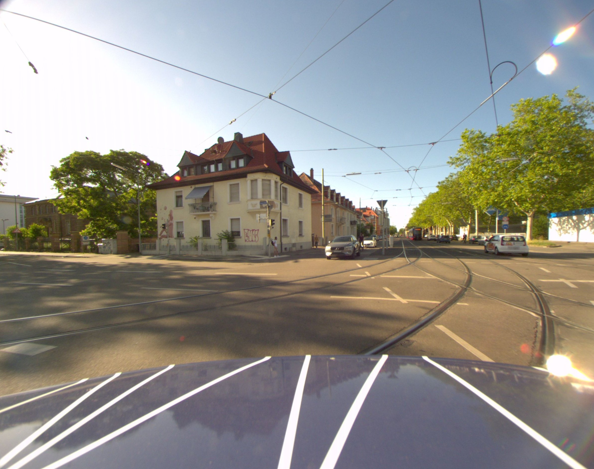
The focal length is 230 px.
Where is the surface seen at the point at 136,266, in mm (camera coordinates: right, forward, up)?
(-10436, 15326, -2080)

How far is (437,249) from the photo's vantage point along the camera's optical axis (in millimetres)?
21306

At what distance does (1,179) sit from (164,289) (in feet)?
100

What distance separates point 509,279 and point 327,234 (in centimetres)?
3048

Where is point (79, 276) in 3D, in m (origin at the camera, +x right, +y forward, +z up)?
(-10.31, 11.34, -2.01)

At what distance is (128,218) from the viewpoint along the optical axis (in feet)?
92.8

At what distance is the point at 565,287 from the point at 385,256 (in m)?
9.51

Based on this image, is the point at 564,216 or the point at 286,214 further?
the point at 564,216

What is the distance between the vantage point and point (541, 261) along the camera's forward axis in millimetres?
11463

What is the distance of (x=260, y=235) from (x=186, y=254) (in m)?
6.70

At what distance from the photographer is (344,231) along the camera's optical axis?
4808 centimetres

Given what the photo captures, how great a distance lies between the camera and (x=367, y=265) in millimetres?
11353

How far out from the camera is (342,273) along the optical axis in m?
8.90

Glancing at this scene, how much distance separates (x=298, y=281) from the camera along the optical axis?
8345mm

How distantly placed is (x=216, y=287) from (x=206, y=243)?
17064 mm

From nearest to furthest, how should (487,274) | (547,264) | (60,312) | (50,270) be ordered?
(60,312) → (487,274) → (547,264) → (50,270)

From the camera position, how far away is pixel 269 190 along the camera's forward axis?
20.7 meters

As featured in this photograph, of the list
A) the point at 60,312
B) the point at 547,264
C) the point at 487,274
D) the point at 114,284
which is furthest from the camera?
the point at 547,264

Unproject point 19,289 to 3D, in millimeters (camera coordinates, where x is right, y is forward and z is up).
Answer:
(-9608, 8358, -1935)

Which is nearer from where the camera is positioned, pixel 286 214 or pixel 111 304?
pixel 111 304

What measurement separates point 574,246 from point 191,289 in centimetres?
3405

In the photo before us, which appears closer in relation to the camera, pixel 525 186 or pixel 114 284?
pixel 114 284

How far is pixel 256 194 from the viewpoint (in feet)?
67.8
